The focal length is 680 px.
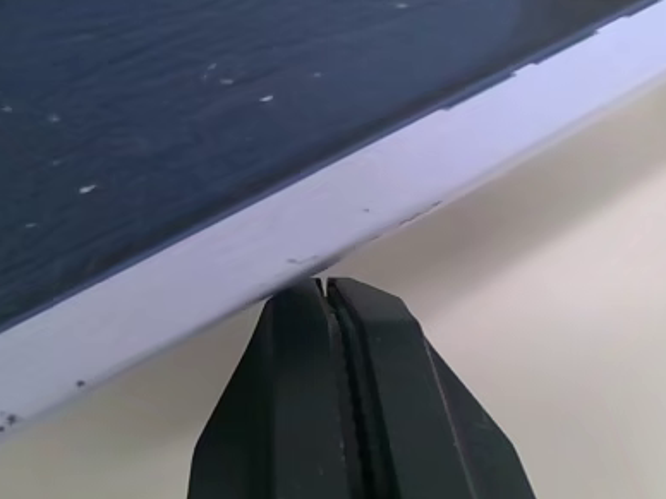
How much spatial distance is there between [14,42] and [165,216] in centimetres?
2.8

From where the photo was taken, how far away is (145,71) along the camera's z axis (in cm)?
8.4

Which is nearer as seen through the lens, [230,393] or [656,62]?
[230,393]

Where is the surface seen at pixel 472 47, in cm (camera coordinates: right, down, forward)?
(2.0, -2.9, 9.9)

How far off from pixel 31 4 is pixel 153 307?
0.136 ft

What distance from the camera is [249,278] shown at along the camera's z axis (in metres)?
0.08

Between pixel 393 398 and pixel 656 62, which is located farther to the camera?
pixel 656 62

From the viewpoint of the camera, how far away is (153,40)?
0.278ft

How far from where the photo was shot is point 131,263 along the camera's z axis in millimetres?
75

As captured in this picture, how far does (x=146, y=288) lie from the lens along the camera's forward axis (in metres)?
0.07

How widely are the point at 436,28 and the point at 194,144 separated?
39 millimetres

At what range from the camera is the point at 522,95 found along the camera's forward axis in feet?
0.30

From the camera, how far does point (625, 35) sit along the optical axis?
0.324 ft

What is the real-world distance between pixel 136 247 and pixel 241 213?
0.54 inches

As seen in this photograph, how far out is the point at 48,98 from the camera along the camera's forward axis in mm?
80

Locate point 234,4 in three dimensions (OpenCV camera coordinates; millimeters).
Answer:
(-13, -33, 89)

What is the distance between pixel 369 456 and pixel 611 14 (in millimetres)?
77

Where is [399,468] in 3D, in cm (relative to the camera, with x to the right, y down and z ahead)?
(0.6, 2.0, 6.3)

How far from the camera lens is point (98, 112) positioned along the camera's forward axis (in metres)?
0.08
